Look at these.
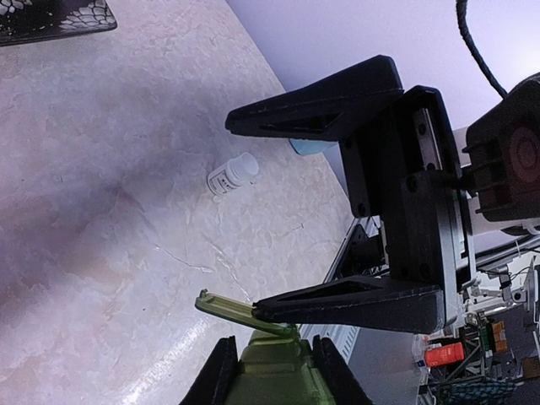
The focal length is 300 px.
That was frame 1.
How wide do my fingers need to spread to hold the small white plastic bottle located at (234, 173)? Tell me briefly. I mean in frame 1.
Looks like 31 mm.
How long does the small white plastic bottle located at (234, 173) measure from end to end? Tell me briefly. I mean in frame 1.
close to 65 mm
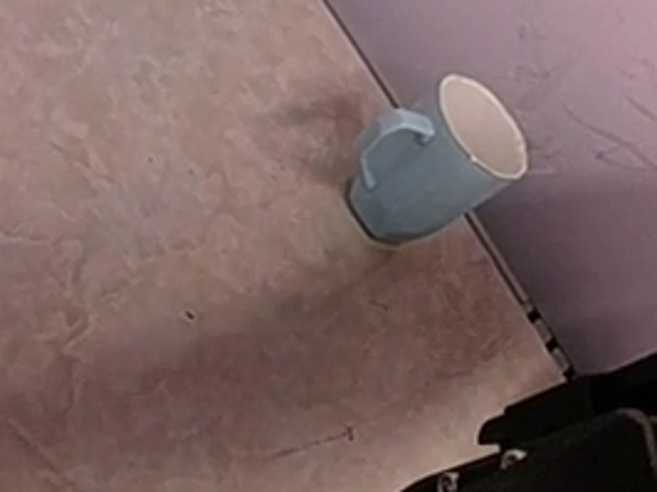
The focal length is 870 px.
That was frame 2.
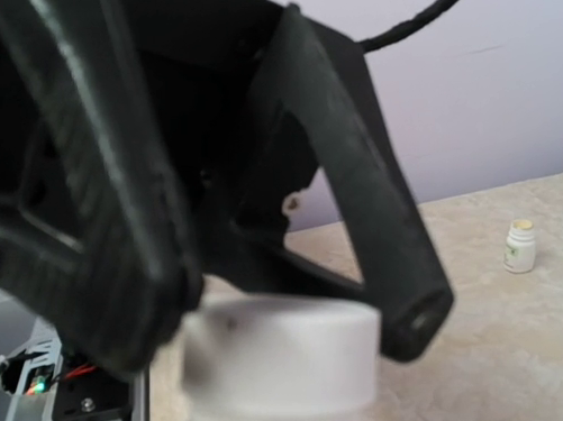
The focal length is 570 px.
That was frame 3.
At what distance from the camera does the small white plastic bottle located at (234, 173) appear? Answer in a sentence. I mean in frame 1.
It's 337 mm away.
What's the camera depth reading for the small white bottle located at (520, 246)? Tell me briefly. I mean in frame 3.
536 mm or so.
